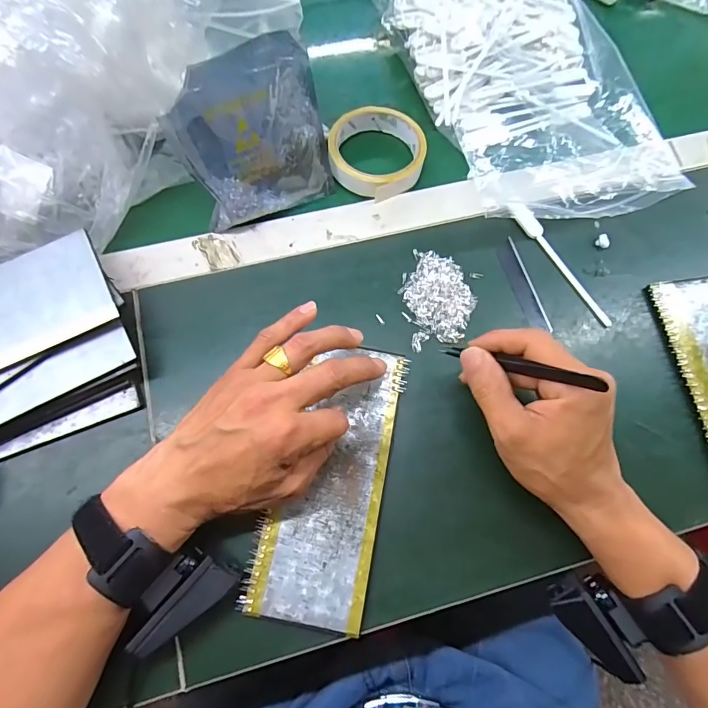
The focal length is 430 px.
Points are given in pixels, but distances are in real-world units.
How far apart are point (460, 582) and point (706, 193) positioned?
424 millimetres

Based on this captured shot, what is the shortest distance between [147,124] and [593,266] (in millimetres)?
393

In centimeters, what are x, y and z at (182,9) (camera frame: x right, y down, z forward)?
(-10.7, -21.5, 26.6)

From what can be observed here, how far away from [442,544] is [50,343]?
0.319 meters

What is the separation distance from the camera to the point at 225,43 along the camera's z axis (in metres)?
0.292

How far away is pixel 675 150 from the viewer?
0.418 m

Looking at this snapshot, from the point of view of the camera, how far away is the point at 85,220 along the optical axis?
1.145ft

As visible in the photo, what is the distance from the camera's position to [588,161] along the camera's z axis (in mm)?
409

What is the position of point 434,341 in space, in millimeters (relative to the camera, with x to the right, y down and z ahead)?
(68, -11, 358)

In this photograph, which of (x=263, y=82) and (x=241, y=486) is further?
(x=263, y=82)

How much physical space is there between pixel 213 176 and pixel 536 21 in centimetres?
36.0

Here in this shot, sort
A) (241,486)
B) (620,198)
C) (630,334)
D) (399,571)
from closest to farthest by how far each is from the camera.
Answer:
(241,486) → (399,571) → (630,334) → (620,198)

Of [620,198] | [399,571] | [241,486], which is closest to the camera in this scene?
[241,486]

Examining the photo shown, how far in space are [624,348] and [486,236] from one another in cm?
15.3

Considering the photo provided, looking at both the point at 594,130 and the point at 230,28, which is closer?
the point at 230,28

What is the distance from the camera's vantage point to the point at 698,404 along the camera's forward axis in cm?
34.1

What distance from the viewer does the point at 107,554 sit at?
239 millimetres

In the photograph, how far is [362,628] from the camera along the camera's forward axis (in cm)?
29.3

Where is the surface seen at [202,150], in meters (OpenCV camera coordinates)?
(-0.123, -0.165, 0.345)

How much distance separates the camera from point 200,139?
338mm

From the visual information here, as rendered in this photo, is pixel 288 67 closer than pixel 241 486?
No

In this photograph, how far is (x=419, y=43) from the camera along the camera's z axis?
42.1 centimetres

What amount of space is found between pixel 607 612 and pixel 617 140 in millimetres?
409
